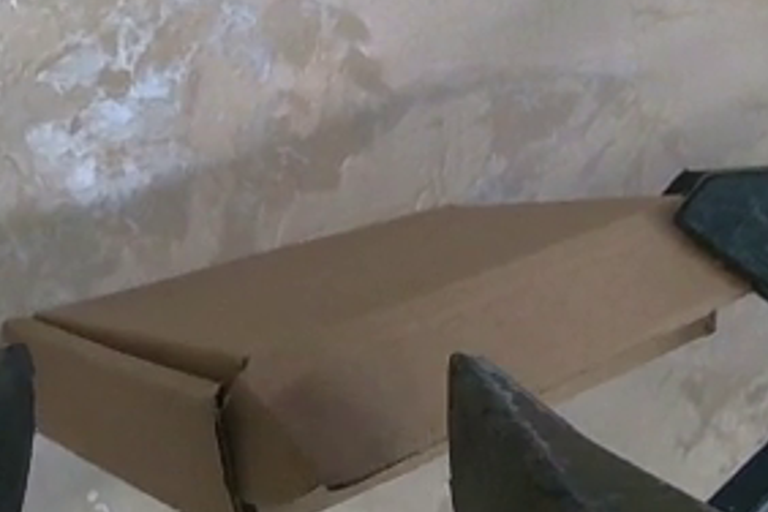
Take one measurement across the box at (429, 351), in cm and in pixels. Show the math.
Actual size ≈ 13.7 cm
Endpoints: (70, 448), (725, 272)
Size in pixels = √((725 - 70)² + (448 - 272)²) = 678 px
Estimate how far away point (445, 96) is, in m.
0.301
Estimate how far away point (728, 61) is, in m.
0.386
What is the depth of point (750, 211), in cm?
21.3
